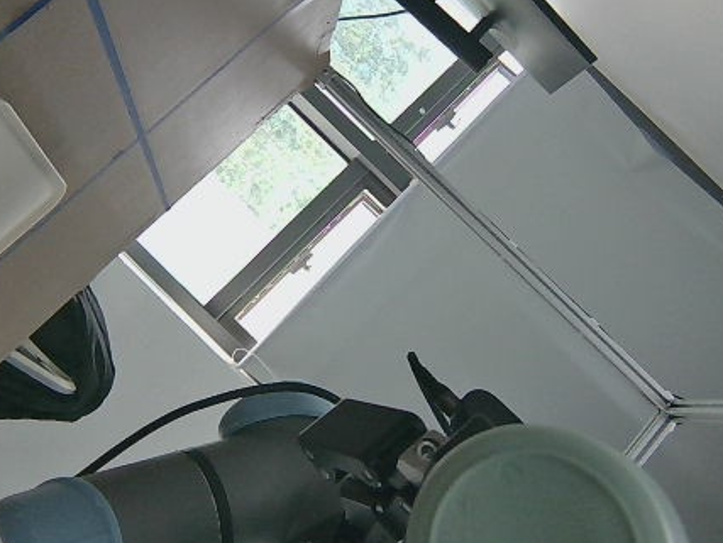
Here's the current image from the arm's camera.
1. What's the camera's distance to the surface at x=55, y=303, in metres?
Approximately 1.31 metres.
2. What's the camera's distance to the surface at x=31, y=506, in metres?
Approximately 0.44 metres.
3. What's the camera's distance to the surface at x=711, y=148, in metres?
Approximately 3.00 metres.
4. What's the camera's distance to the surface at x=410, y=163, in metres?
Approximately 1.50 metres.
